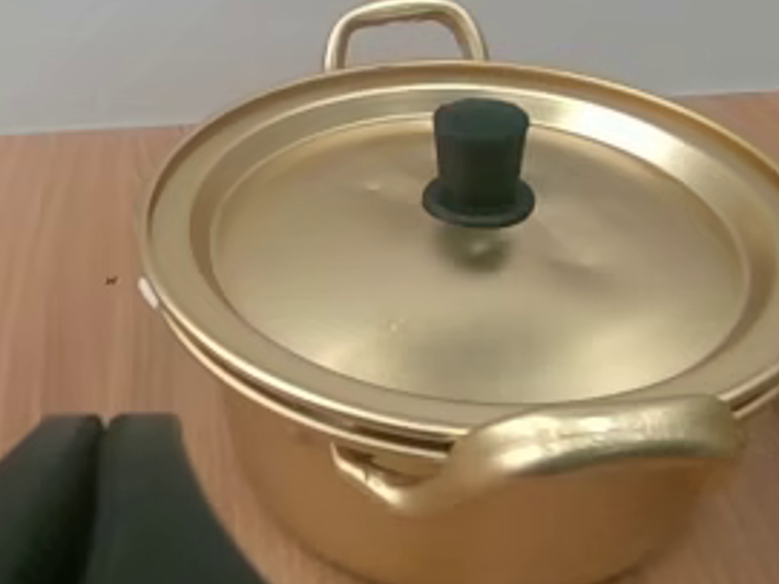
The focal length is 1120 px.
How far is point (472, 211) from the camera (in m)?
0.28
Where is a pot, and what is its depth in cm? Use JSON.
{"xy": [495, 300], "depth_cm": 25.7}
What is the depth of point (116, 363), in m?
0.36
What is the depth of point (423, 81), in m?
0.35
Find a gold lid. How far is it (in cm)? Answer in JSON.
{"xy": [668, 268], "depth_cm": 26.9}
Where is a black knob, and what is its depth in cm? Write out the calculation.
Location: (475, 191)
Edge pixels: (478, 99), (478, 225)
Size in pixels = 225 - 99 = 126 px
Physical size ~ 3.1 cm
Depth = focal length * physical size / size in pixels = 1120 * 3.1 / 126 = 27.6 cm
